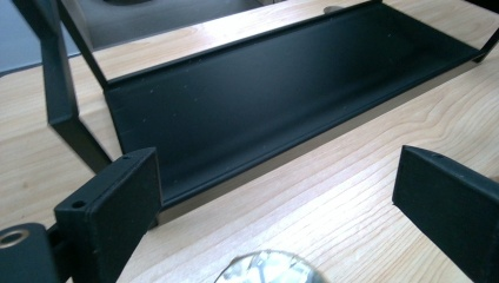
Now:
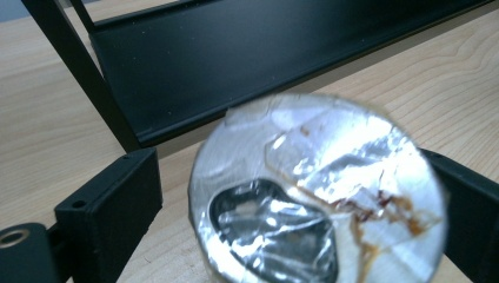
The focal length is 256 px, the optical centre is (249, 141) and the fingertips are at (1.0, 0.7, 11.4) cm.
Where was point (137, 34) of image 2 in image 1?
[146, 93]
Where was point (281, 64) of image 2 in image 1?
[273, 131]
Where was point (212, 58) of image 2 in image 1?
[213, 123]
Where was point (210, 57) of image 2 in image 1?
[211, 121]
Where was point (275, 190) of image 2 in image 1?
out of view
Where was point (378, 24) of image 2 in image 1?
[359, 89]
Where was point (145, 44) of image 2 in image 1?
[153, 104]
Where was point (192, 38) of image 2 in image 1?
[195, 99]
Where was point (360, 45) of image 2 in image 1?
[342, 113]
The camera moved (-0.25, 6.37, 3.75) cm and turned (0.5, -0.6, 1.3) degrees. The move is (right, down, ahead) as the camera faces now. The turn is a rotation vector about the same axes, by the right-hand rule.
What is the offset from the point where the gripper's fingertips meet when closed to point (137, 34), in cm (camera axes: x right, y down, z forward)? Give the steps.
Same point in image 1: (146, 93)
Lens distortion: small
With the camera's turn undone = (146, 93) rotated by (-0.5, 0.6, -1.3) degrees = (148, 98)
Parallax in y = 98 - 34 = 64 px
Pixels from centre = 98 - 141 = -43 px
Depth = (focal length × move down - pixels from centre × move ahead) / parallax = (256 × 6.37 - (-43) × 3.75) / 64 = (1630.72 - (-161.25)) / 64 = 1791.97 / 64 = 28.0 cm
Right of the camera ≈ -12.4 cm
Down from the camera ≈ -11.8 cm
Offset = (right, down, depth) - fingertips = (-12.4, -11.8, 28.0) - (1.0, 0.7, 11.4) = (-13.4, -12.5, 16.6) cm
Between the fingers? no
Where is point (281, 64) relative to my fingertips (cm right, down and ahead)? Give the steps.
Same point in image 1: (273, 131)
Lens distortion: small
With the camera's turn undone = (273, 131) rotated by (-0.5, 0.6, -1.3) degrees = (275, 133)
Parallax in y = 133 - 64 = 69 px
Pixels from centre = 133 - 141 = -8 px
Depth = (focal length × move down - pixels from centre × move ahead) / parallax = (256 × 6.37 - (-8) × 3.75) / 69 = (1630.72 - (-30)) / 69 = 1660.72 / 69 = 24.1 cm
Right of the camera = (x - centre x) × depth / focal length = (281 - 249) × 24.1 / 256 = 3.0 cm
Down from the camera = (y - centre y) × depth / focal length = (64 - 141) × 24.1 / 256 = -7.2 cm
Offset = (right, down, depth) - fingertips = (3.0, -7.2, 24.1) - (1.0, 0.7, 11.4) = (2.0, -7.9, 12.7) cm
Between the fingers? no
